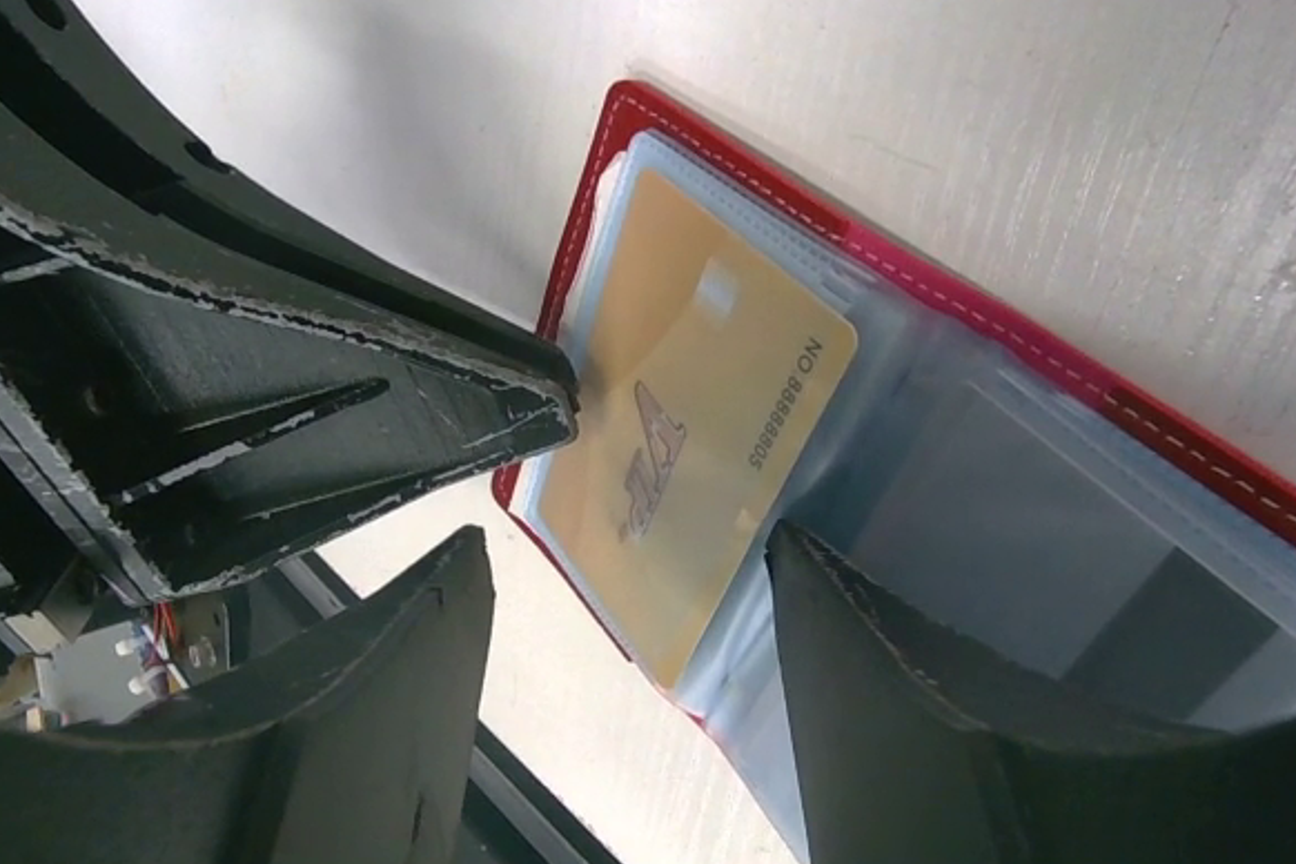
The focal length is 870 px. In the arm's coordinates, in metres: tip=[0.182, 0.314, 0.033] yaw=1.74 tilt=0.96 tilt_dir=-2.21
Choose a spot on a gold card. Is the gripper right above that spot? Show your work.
Gold card: at (715, 361)
Spot straight below the gripper: (704, 518)
Gap right in the picture ≈ 0.001 m
Gap up in the picture ≈ 0.029 m
Picture right, in the arm's axes = (cos(yaw), sin(yaw)) = (cos(1.74), sin(1.74)) = (-0.168, 0.986)
Picture up, in the arm's axes = (-sin(yaw), cos(yaw)) = (-0.986, -0.168)
Move = gap right × picture right + gap up × picture up = 0.001 × (-0.168, 0.986) + 0.029 × (-0.986, -0.168) = (-0.029, -0.004) m
New position = tip + move = (0.182, 0.314) + (-0.029, -0.004) = (0.153, 0.310) m
Length of the move = √((-0.029)² + (-0.004)²) = 0.029 m
Lined up (within 0.02 m)? 0.029 ≥ 0.02, so no
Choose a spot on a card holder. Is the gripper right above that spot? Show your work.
Card holder: at (1032, 502)
Spot straight below the gripper: (704, 518)
Gap right in the picture ≈ 0.057 m
Gap up in the picture ≈ 0.016 m
Picture right, in the arm's axes = (cos(yaw), sin(yaw)) = (cos(1.74), sin(1.74)) = (-0.168, 0.986)
Picture up, in the arm's axes = (-sin(yaw), cos(yaw)) = (-0.986, -0.168)
Move = gap right × picture right + gap up × picture up = 0.057 × (-0.168, 0.986) + 0.016 × (-0.986, -0.168) = (-0.025, 0.054) m
New position = tip + move = (0.182, 0.314) + (-0.025, 0.054) = (0.157, 0.368) m
Length of the move = √((-0.025)² + 0.054²) = 0.060 m
Lined up (within 0.02 m)? 0.060 ≥ 0.02, so no
